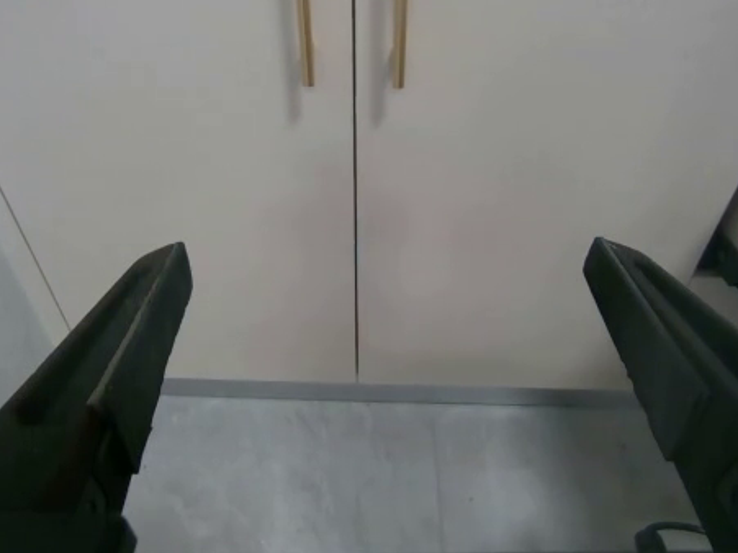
### How far apart are the point at [365, 192] and the point at [182, 76] in real space, point to point?
21.5 cm

### Of the point at [712, 25] and the point at [429, 462], which sits deeper in the scene?
The point at [429, 462]

### What's the camera depth reading for the point at [365, 192]?
58.2 cm

